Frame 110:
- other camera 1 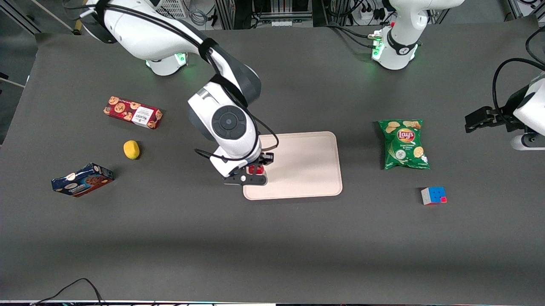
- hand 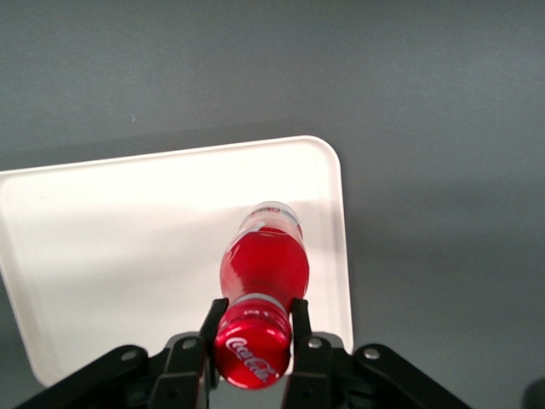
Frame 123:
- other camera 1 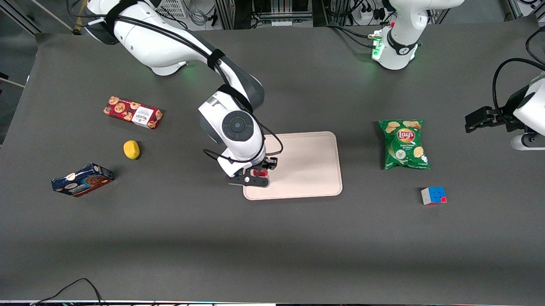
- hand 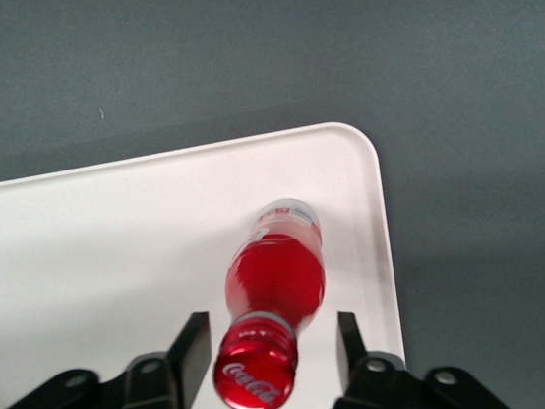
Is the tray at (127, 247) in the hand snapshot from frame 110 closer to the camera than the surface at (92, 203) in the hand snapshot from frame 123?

no

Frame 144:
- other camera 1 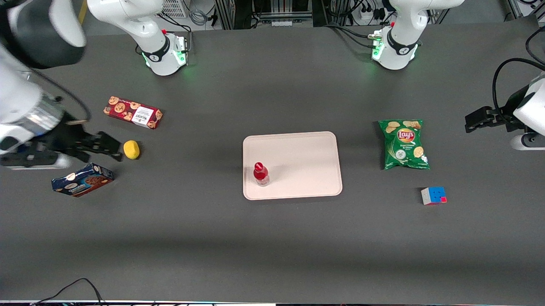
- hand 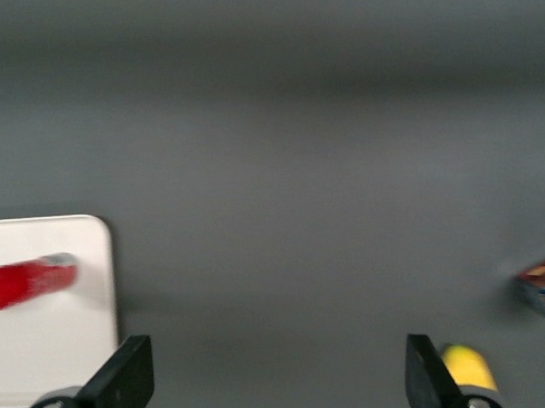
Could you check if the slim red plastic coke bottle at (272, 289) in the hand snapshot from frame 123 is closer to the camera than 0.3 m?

yes

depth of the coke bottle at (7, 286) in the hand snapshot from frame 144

0.502 m

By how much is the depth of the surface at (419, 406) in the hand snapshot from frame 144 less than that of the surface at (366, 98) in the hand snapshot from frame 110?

0.209 m

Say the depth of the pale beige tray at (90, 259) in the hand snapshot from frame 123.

0.319 m

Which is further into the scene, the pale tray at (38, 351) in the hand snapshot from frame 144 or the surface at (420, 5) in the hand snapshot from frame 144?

the pale tray at (38, 351) in the hand snapshot from frame 144

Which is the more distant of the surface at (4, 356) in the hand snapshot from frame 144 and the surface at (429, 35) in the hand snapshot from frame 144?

the surface at (4, 356) in the hand snapshot from frame 144

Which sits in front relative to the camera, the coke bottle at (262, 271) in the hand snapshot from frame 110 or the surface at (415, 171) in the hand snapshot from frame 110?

the coke bottle at (262, 271) in the hand snapshot from frame 110

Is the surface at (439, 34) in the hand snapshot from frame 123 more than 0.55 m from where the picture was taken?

no

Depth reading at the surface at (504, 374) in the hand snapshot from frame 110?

0.390 m

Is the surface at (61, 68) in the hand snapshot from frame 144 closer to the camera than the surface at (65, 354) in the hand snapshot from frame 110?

no

